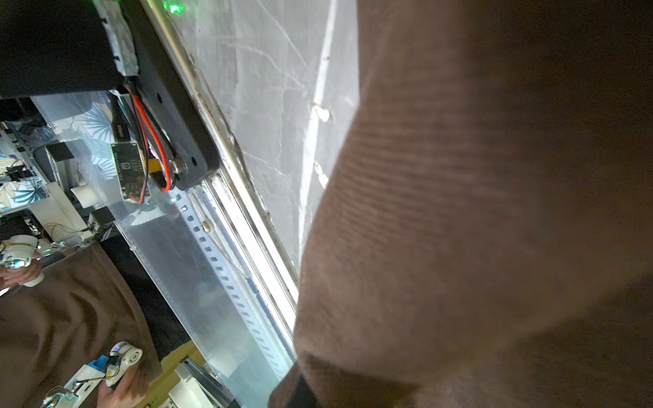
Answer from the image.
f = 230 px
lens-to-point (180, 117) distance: 13.9 cm
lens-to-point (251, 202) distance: 15.2 cm
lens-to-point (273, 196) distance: 13.9 cm
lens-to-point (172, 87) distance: 13.6 cm
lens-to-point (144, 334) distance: 65.2 cm
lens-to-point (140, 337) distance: 64.8 cm
